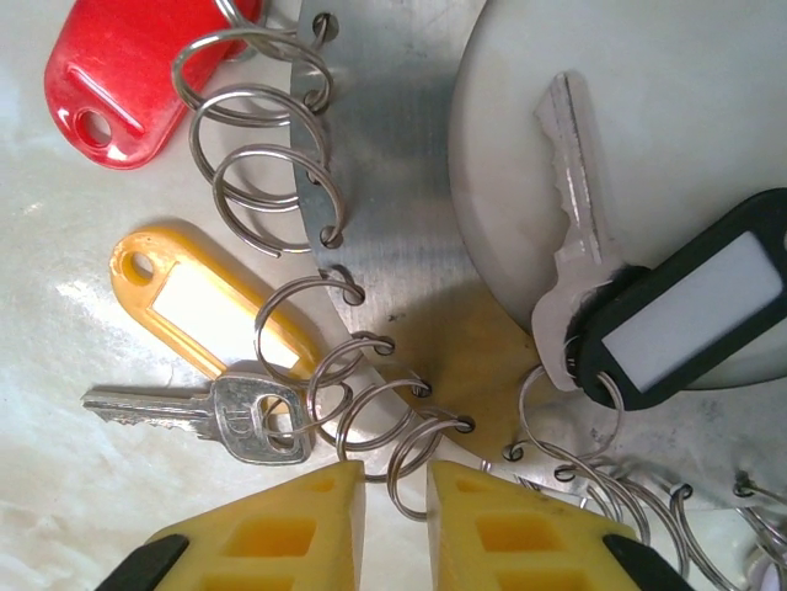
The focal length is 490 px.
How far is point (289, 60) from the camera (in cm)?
8.3
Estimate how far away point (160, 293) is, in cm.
9.8
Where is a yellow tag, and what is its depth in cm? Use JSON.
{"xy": [203, 297], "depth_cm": 9.8}
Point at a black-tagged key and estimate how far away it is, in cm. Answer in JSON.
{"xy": [689, 309], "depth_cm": 8.2}
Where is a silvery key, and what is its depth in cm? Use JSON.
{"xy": [210, 413], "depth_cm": 10.8}
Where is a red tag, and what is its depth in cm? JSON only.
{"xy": [129, 80], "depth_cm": 8.2}
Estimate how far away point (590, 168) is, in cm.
8.3
